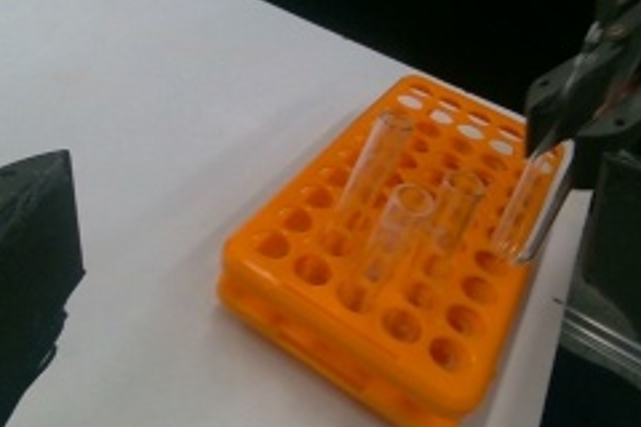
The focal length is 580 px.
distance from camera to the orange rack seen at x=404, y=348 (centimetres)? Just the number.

23.4

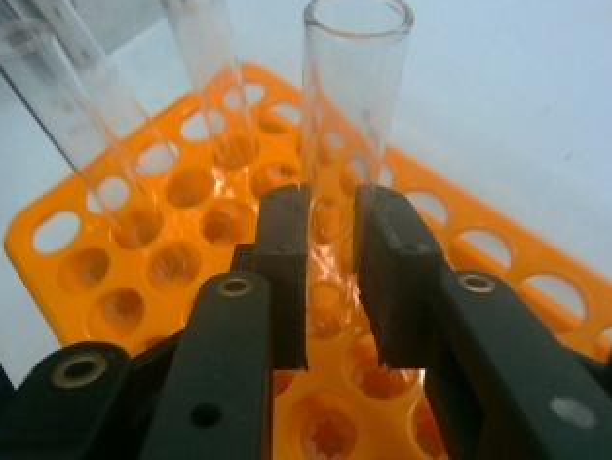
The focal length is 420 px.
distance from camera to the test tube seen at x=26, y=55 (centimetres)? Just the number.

9.4

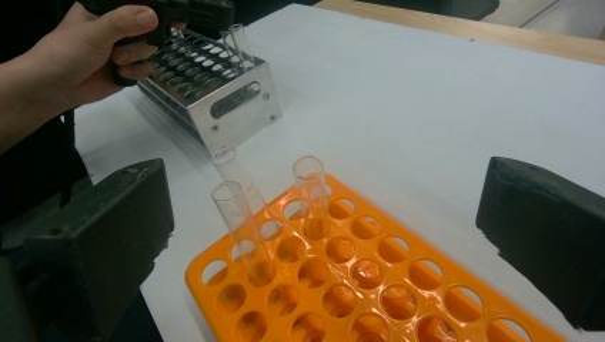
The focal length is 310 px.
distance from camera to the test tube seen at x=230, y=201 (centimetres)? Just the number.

14.6

